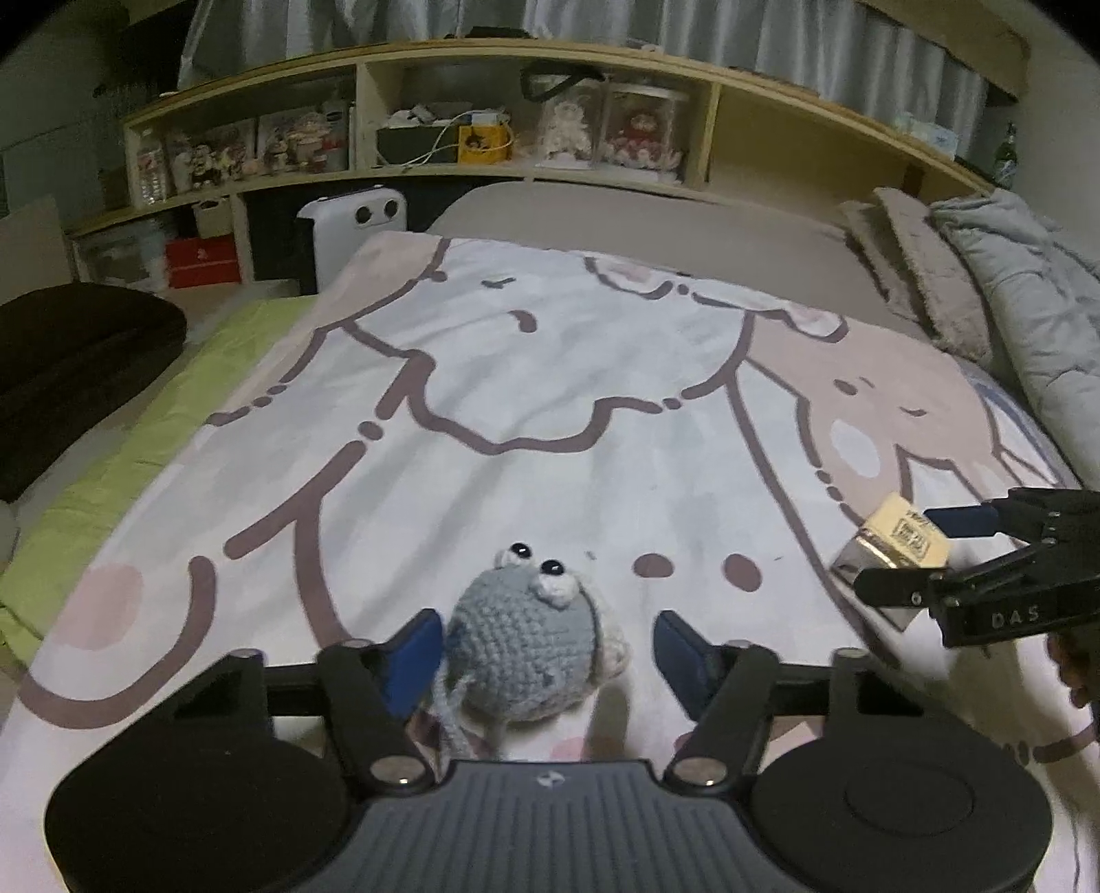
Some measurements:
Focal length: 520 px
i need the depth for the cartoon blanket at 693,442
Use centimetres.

29.8 cm.

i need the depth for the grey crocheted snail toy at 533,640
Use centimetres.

14.2 cm.

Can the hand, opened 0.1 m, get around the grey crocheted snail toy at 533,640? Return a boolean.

True

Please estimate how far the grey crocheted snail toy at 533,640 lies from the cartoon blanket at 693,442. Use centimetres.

19.5 cm.

